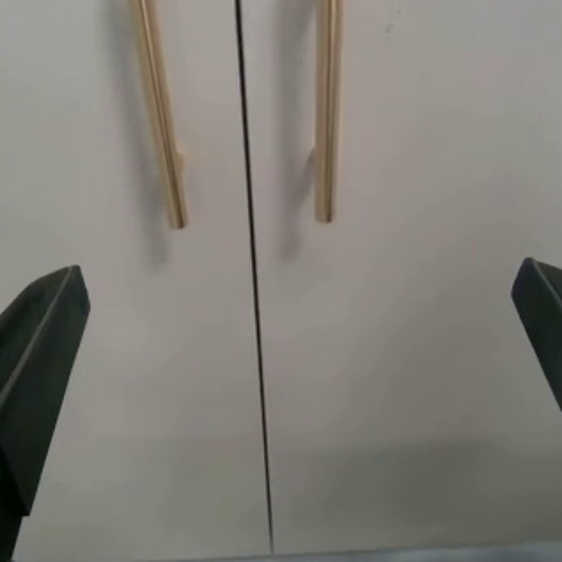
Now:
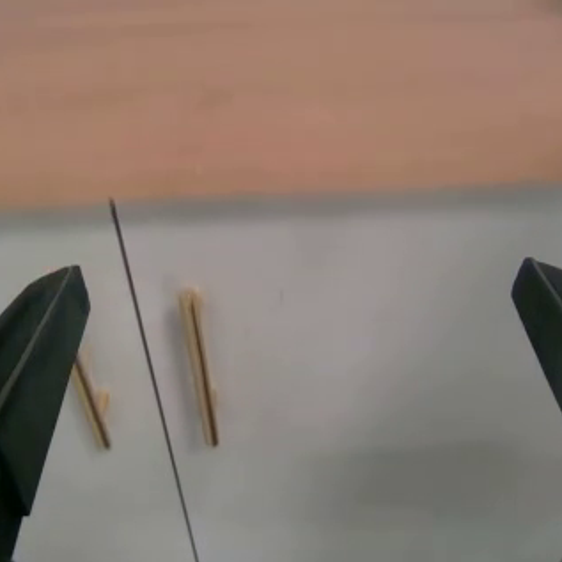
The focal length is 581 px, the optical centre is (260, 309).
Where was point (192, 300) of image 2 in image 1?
out of view
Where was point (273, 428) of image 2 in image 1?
[410, 194]
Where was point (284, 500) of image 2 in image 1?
[396, 340]
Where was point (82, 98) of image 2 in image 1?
out of view
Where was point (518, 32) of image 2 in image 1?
out of view
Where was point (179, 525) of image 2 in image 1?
[252, 384]
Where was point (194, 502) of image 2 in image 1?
[277, 342]
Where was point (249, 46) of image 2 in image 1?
out of view
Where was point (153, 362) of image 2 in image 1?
[261, 44]
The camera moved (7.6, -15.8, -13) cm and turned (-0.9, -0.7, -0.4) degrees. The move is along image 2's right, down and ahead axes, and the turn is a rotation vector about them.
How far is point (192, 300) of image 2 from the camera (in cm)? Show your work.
Same point in image 1: out of view, so can't triangulate
Depth ≈ 33.9 cm
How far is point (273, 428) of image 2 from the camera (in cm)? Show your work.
Same point in image 1: (410, 194)
Lens distortion: small
Without the rotation = (410, 194) rotated by (0.9, 0.7, 0.4) degrees = (419, 185)
Parallax in y = 185 − 428 = -243 px
Pixels from centre = 185 − 309 = -124 px
Depth = (focal length × move down − pixels from centre × move ahead) ÷ parallax = (581 × (-15.8) − (-124) × (-13)) ÷ (-243) = (-9179.8 − 1612) ÷ (-243) = -10791.8 ÷ (-243) = 44.4 cm
